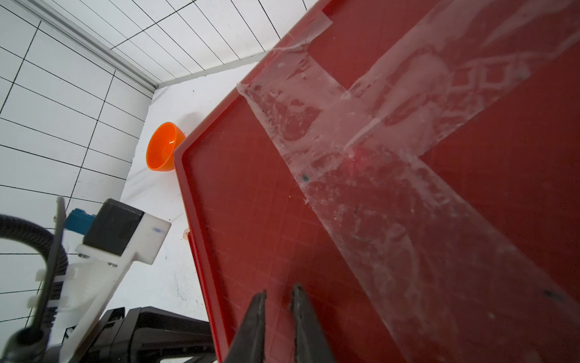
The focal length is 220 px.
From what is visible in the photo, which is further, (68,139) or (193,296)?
(68,139)

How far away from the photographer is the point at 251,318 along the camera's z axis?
77 mm

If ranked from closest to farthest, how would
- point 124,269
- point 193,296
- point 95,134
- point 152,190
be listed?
point 124,269
point 193,296
point 152,190
point 95,134

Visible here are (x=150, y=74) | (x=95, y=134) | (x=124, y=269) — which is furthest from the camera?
(x=150, y=74)

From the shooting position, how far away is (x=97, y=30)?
55.3 cm

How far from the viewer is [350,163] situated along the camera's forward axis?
0.11 m

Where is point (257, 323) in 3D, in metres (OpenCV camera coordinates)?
(-0.011, 0.046, 0.074)

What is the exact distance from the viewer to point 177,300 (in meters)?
0.41

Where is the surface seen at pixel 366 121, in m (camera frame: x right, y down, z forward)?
(0.037, -0.027, 0.108)

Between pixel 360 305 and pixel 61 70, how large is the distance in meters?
0.83

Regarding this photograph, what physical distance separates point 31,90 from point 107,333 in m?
0.69

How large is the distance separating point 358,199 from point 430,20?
0.279 feet

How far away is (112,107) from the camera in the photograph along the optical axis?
63.8 cm

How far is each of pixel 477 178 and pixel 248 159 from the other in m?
0.12

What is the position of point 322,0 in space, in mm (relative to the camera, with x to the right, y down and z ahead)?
(22, -112, 145)

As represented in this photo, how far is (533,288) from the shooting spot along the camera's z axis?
0.07 metres

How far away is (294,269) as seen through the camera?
0.360 feet

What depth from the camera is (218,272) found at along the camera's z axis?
13.0cm

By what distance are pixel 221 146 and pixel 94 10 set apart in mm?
627

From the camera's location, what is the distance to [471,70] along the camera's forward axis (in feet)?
0.30

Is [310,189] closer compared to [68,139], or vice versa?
[310,189]

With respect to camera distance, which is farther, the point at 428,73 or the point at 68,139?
the point at 68,139

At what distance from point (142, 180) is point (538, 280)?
28.08 inches
